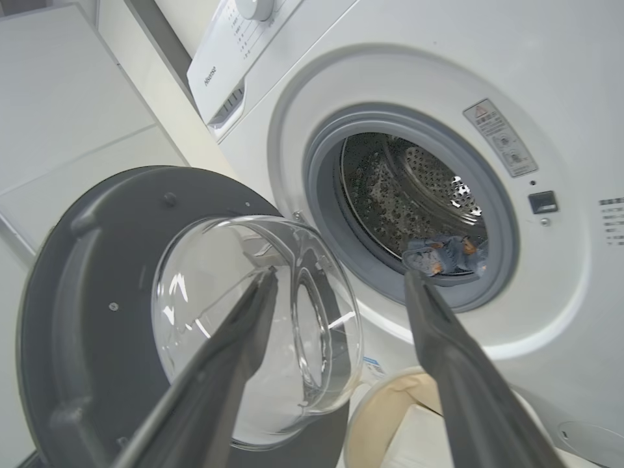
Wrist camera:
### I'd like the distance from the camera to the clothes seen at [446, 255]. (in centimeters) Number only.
55.3

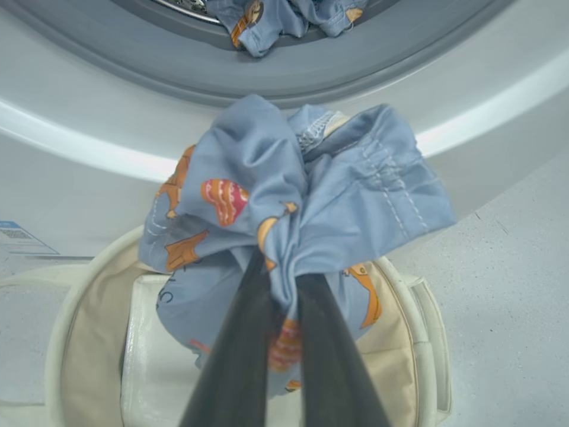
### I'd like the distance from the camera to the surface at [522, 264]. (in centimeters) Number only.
57.3

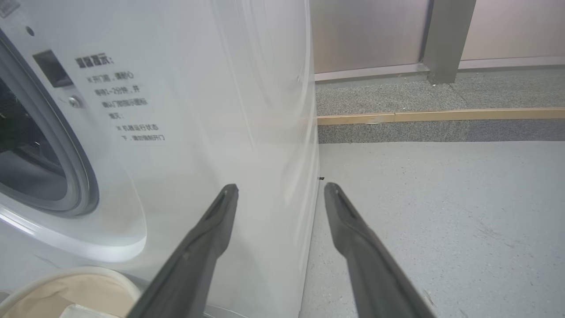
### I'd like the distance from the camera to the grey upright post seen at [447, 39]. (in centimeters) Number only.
78.2

